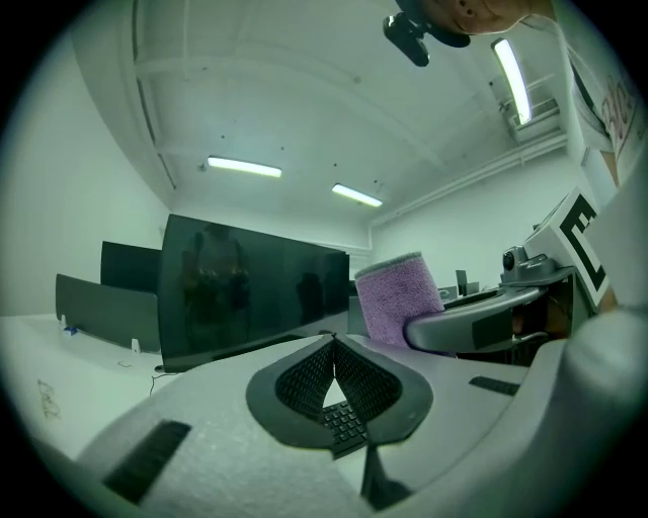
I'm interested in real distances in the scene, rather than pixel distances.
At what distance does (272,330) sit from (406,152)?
332.2 cm

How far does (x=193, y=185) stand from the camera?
2627mm

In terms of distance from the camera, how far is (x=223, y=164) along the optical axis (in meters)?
1.865

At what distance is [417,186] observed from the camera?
10.183 feet

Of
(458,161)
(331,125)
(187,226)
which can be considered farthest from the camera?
(458,161)

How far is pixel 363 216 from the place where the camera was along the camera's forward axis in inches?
170.28

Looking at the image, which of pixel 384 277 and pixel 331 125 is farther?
pixel 331 125

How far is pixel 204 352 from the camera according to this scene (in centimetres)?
27.3

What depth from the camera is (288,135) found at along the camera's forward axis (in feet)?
6.812

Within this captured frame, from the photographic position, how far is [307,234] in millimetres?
3621

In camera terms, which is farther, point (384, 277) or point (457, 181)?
point (457, 181)

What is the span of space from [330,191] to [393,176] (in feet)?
4.837

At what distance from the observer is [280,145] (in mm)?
2254

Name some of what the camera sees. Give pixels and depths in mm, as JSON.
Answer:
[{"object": "cloth", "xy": [398, 296], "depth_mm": 116}]

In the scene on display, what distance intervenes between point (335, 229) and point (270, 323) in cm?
369.3

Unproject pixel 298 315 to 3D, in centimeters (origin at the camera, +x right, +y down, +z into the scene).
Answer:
(-9.7, 17.7, 46.7)

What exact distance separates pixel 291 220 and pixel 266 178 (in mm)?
1080

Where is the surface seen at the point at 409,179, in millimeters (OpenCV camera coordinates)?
(1821, -1808, 2994)
